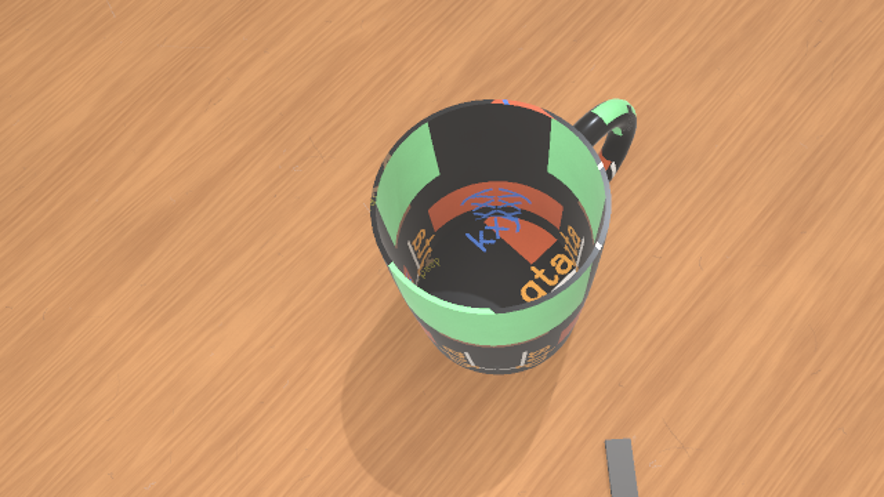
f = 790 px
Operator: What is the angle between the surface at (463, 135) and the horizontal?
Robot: about 89°
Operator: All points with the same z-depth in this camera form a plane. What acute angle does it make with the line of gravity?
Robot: about 66°
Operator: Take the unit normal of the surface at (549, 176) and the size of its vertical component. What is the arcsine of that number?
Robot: about 3°
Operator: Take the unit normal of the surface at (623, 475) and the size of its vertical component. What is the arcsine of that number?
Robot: about 90°
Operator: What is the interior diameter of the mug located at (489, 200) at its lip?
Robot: about 3 inches
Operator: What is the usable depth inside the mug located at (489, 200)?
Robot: about 3 inches
